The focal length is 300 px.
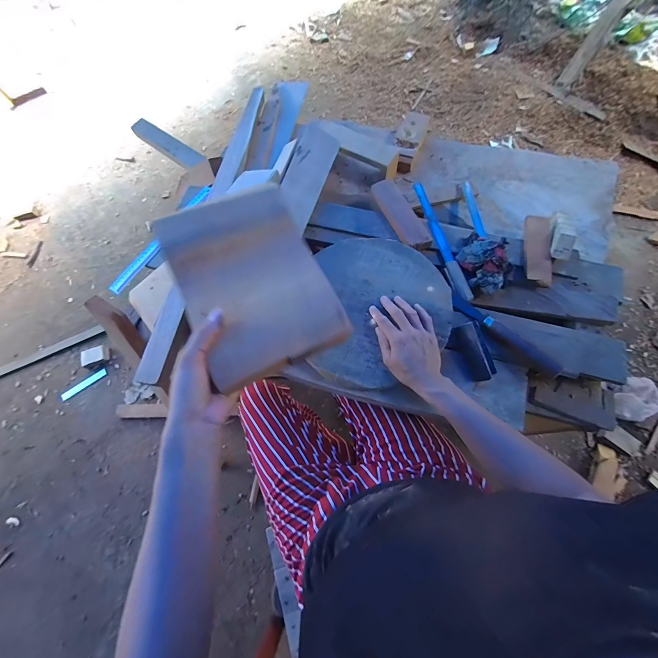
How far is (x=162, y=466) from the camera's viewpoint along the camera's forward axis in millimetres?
284

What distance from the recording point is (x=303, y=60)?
2027mm

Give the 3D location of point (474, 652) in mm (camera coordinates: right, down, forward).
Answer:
(76, 169, 159)

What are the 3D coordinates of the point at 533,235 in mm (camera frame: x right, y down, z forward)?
(407, -186, 606)

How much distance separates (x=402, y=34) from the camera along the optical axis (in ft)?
6.666

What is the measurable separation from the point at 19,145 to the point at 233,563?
2.610 m

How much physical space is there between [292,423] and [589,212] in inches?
31.65

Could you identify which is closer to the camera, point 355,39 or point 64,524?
point 64,524

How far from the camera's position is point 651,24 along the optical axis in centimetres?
169.5

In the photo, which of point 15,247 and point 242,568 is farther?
point 15,247

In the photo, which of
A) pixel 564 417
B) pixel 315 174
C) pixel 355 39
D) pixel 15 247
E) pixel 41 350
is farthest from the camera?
pixel 355 39

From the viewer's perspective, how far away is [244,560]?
3.371 ft

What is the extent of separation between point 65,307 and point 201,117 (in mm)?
1378

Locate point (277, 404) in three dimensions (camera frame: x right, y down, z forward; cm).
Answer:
(-10.7, 15.8, 63.4)

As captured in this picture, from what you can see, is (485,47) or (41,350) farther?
(485,47)

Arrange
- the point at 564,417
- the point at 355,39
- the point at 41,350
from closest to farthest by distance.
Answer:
the point at 564,417, the point at 41,350, the point at 355,39

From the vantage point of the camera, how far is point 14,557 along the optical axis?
42.16 inches

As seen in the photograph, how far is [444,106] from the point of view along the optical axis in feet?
5.896

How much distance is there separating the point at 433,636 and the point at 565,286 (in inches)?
24.82

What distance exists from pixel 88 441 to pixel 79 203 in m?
1.309

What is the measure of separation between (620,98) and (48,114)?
11.107ft

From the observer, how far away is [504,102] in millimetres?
1734

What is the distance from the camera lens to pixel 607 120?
64.28 inches
